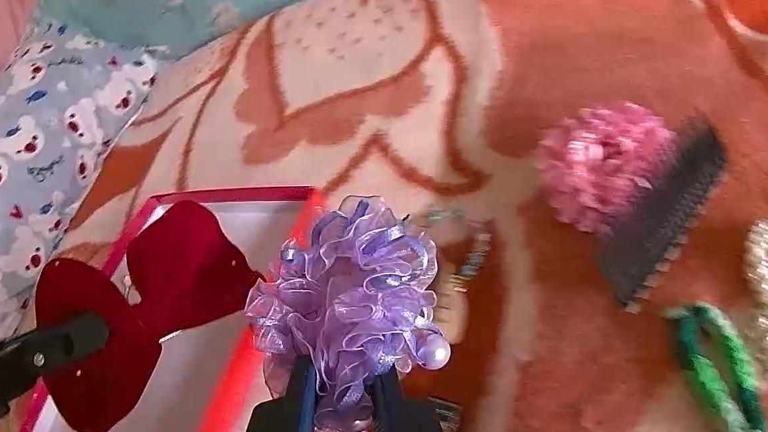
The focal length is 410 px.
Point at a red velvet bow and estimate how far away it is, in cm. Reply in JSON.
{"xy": [190, 277], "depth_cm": 19.5}
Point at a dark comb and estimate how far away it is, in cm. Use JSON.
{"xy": [642, 244], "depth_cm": 17.2}
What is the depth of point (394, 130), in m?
0.342
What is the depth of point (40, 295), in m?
0.162
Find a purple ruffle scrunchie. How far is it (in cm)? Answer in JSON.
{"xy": [348, 301], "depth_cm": 11.8}
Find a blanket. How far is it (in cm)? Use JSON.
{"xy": [418, 89], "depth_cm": 35.2}
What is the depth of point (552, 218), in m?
0.238
